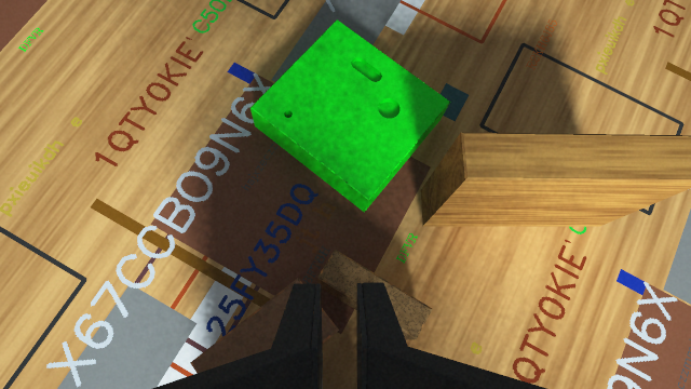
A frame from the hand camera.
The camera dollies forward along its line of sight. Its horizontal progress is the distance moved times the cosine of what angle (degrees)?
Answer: Approx. 72 deg
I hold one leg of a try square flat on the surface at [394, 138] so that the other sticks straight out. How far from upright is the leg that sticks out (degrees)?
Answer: Approx. 0 deg
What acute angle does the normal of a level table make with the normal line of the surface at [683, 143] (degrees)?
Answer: Approx. 0 deg
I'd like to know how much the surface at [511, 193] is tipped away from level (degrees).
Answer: Approx. 90 deg
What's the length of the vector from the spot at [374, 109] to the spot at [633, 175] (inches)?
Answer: Approx. 4.7 in
